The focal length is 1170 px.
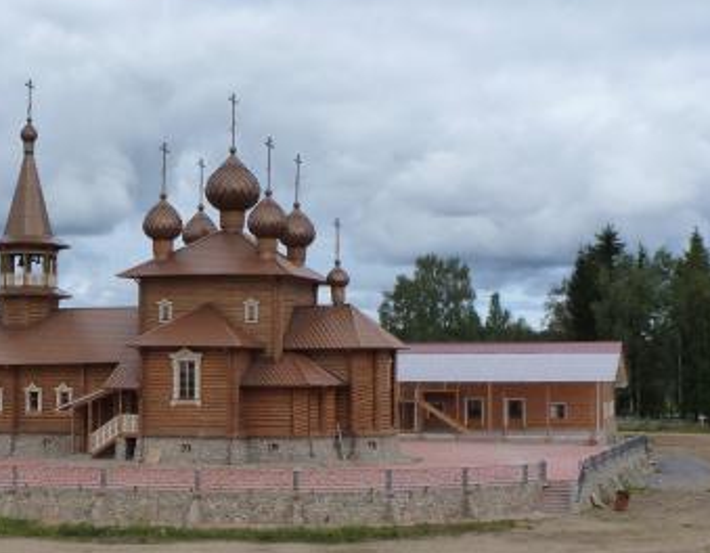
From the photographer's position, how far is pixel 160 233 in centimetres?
3831

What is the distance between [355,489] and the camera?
2732cm

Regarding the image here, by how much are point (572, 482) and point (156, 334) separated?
490 inches

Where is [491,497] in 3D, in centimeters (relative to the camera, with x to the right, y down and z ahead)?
(330, 539, 2855)

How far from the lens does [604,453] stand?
1339 inches

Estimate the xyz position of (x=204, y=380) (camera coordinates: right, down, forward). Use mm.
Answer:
(-4348, 2998, 33360)

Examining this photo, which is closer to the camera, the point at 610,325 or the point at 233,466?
the point at 233,466

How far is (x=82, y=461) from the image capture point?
3456 centimetres

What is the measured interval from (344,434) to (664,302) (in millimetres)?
34543

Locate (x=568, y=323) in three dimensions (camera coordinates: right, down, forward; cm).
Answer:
(1315, 298, 7365)

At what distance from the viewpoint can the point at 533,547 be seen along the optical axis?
82.9ft

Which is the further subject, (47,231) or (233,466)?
(47,231)

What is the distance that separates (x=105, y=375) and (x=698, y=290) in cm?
3625

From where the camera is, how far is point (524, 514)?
29.0m

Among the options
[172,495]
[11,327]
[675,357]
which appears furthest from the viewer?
[675,357]

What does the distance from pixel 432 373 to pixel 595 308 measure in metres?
20.3

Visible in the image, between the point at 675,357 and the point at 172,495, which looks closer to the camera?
the point at 172,495

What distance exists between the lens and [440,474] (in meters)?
29.3

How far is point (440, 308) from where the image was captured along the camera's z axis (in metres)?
77.2

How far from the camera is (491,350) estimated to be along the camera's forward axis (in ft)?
167

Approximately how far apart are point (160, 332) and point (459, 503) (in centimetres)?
1075

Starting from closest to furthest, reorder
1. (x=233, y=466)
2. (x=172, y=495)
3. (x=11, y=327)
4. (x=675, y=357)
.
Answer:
(x=172, y=495)
(x=233, y=466)
(x=11, y=327)
(x=675, y=357)

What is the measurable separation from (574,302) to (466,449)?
1253 inches
